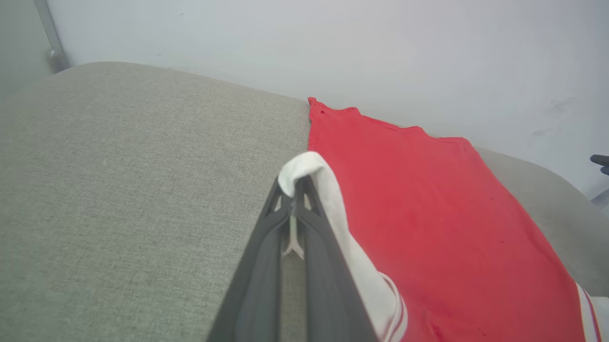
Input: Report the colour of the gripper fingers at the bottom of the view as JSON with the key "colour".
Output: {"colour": "dark grey"}
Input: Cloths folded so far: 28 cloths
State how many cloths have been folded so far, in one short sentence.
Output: So far, 28 cloths have been folded.
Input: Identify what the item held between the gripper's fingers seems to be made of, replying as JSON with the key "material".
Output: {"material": "fabric"}
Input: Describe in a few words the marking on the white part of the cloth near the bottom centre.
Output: thin red stripes
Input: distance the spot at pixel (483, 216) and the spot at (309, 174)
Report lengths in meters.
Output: ~0.337 m
